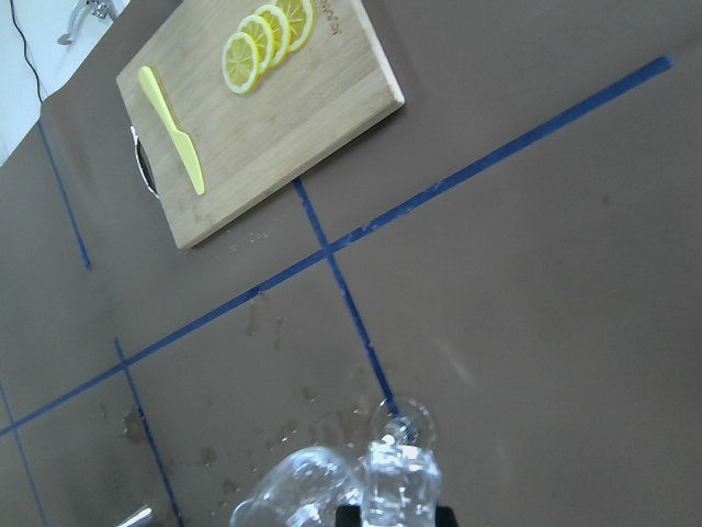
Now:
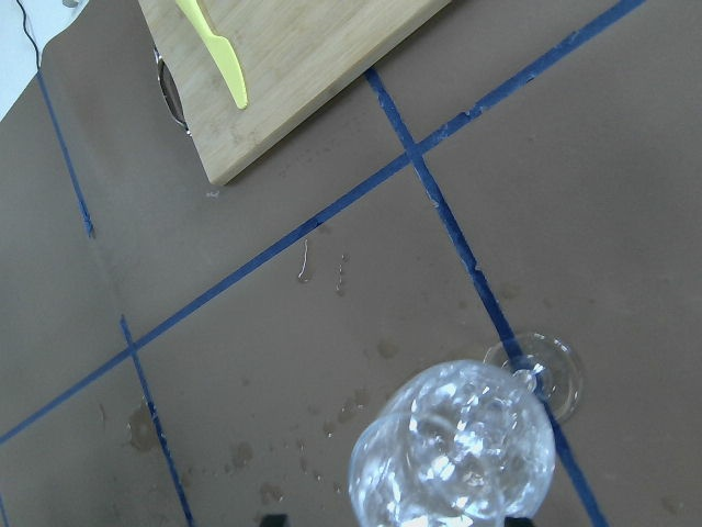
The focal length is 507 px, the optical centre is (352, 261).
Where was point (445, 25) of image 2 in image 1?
[350, 156]
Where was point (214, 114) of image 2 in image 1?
[179, 194]
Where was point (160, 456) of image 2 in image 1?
[149, 449]
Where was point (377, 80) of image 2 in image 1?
[302, 188]
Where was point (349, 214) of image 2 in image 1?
[282, 289]
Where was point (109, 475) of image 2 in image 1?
[111, 458]
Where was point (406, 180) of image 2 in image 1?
[322, 271]
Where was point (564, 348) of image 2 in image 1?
[425, 412]
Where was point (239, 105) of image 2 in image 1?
[198, 192]
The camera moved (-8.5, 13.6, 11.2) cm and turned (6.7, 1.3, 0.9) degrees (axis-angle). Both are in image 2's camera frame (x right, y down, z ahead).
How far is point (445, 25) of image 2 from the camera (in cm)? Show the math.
Same point in image 1: (350, 156)
Lens distortion: small
Without the rotation = (350, 156) rotated by (-6.7, -1.3, -0.9) degrees = (337, 217)
Shift in y = 217 − 25 = 192 px
Pixels from centre = 217 − 261 = -44 px
Depth = (focal length × move down − pixels from centre × move ahead) / shift = (507 × 13.6 − (-44) × 11.2) / 192 = (6895.2 − (-492.8)) / 192 = 7388 / 192 = 38.5 cm
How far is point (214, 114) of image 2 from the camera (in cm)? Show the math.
Same point in image 1: (179, 194)
Lens distortion: small
Without the rotation = (179, 194) rotated by (-6.7, -1.3, -0.9) degrees = (167, 256)
Shift in y = 256 − 114 = 142 px
Pixels from centre = 256 − 261 = -5 px
Depth = (focal length × move down − pixels from centre × move ahead) / shift = (507 × 13.6 − (-5) × 11.2) / 142 = (6895.2 − (-56)) / 142 = 6951.2 / 142 = 49.0 cm
